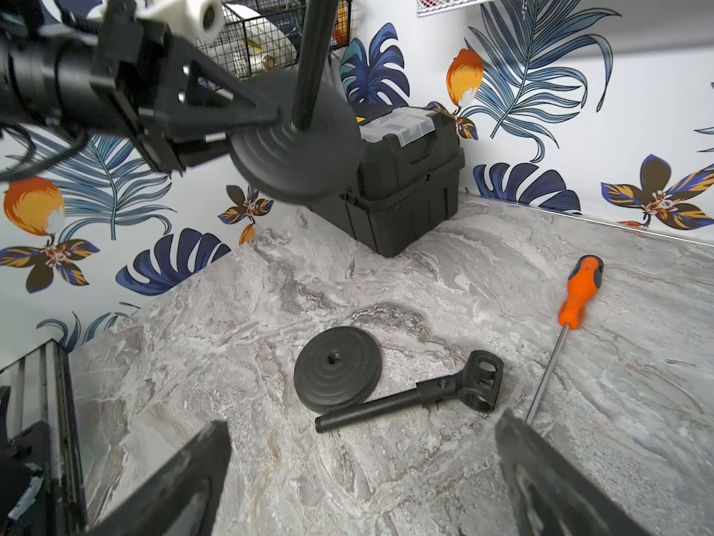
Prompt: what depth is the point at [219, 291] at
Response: Approximately 58.4 cm.

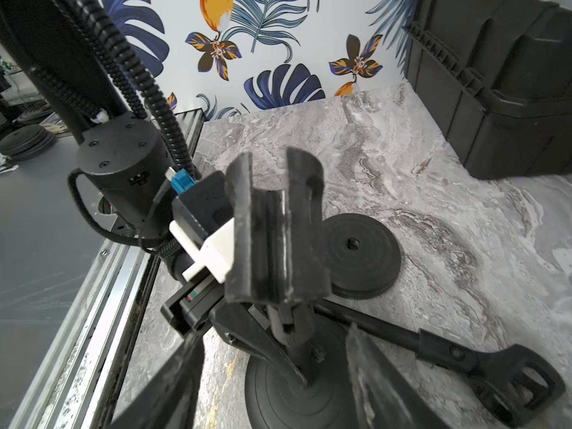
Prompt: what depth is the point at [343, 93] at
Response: Approximately 66.6 cm.

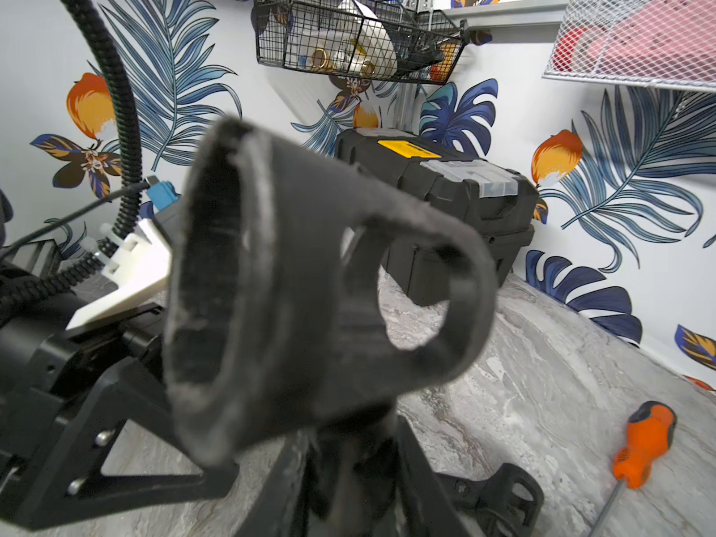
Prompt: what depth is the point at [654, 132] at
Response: Approximately 41.0 cm.

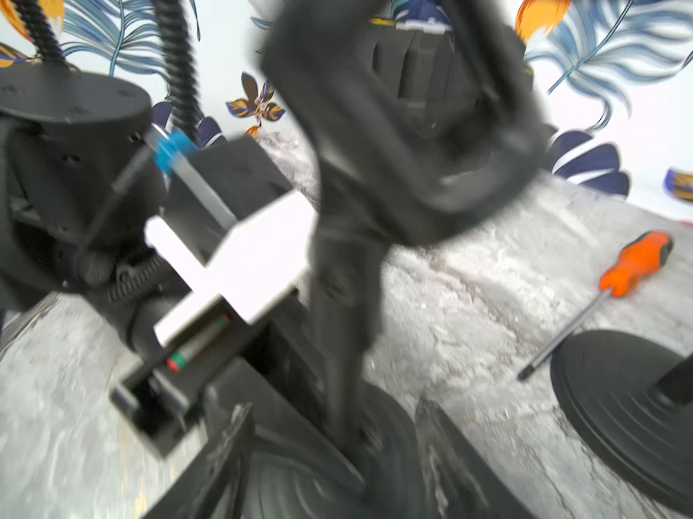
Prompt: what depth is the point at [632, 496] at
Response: Approximately 17.8 cm.

